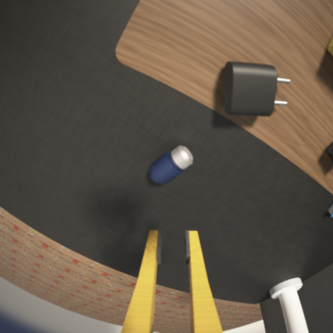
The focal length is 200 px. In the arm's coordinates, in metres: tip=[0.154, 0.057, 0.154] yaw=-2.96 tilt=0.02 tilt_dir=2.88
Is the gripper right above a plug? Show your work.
Plug: at (171, 165)
Going straight down, the gripper lands at: (173, 172)
Gap right in the picture ≈ -0.002 m
Gap up in the picture ≈ 0.006 m
Picture right, in the arm's axes = (cos(yaw), sin(yaw)) = (cos(-2.96), sin(-2.96)) = (-0.984, -0.181)
Picture up, in the arm's axes = (-sin(yaw), cos(yaw)) = (0.181, -0.984)
Move = gap right * picture right + gap up * picture up = -0.002 * (-0.984, -0.181) + 0.006 * (0.181, -0.984) = (0.003, -0.006) m
Goal = tip + move = (0.154, 0.057) + (0.003, -0.006) = (0.157, 0.051) m
Length of the move = sqrt(0.003^2 + (-0.006)^2) = 0.007 m
Lined up (within 0.02 m)? 0.007 < 0.02, so yes
